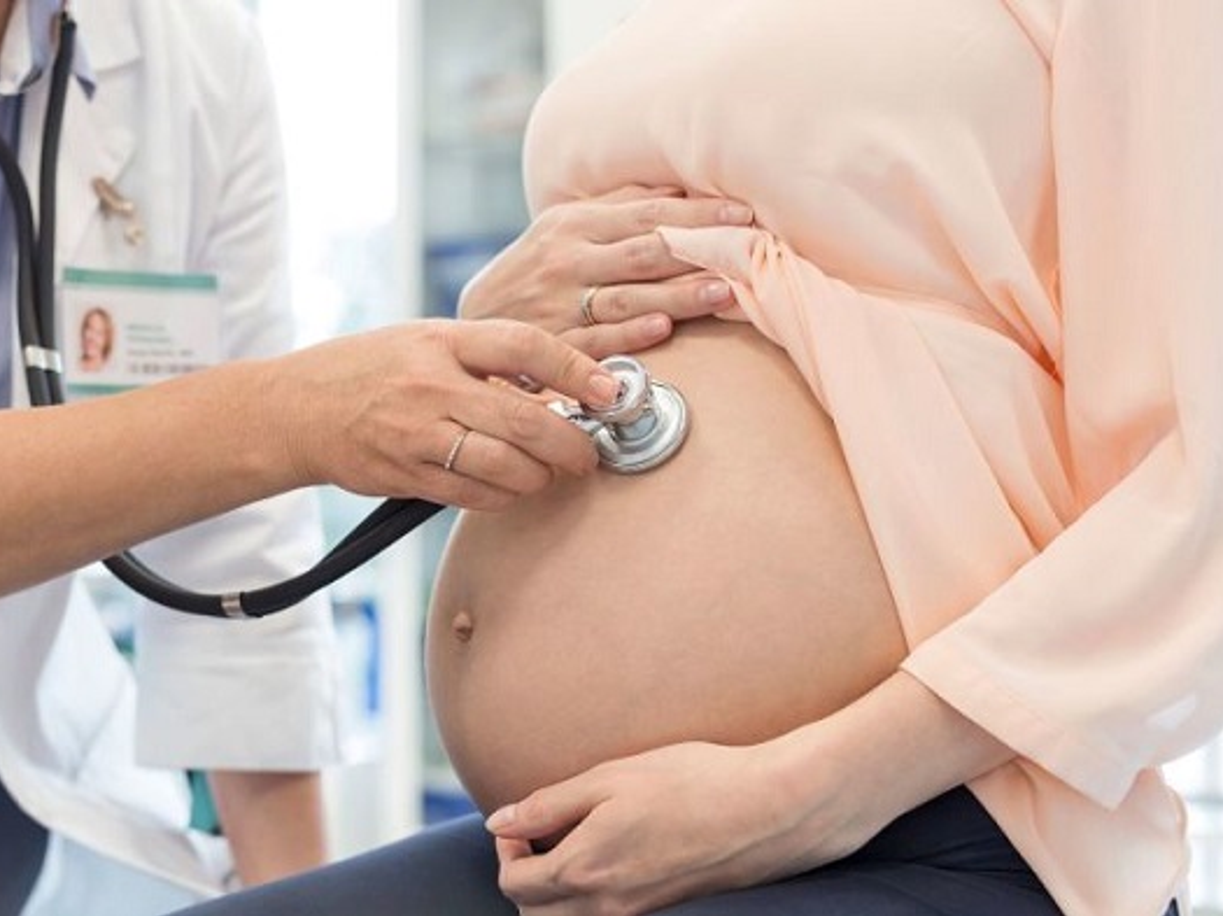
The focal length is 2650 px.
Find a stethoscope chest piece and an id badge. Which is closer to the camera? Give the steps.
Stethoscope chest piece: pixel (632, 420), depth ≈ 116.0 cm
Id badge: pixel (136, 329), depth ≈ 150.7 cm
Depths: 116.0 < 150.7
Closer to the camera: stethoscope chest piece
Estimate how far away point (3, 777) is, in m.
1.43
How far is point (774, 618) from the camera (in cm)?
113.0
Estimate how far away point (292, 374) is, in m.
1.20
